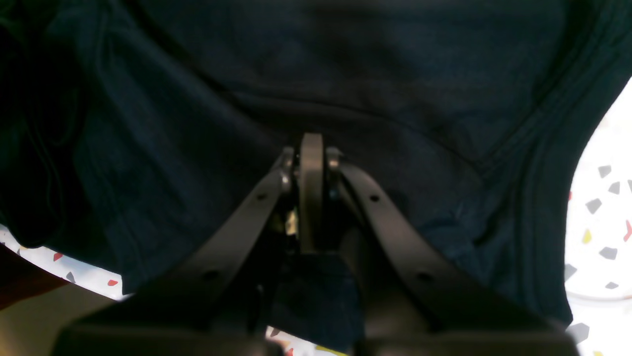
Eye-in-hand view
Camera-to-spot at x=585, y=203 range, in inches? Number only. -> 5.5
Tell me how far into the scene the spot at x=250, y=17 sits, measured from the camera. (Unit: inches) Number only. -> 6.2
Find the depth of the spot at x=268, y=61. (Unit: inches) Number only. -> 6.4
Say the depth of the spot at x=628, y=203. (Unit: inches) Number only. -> 5.3
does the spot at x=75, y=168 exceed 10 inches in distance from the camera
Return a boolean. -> False
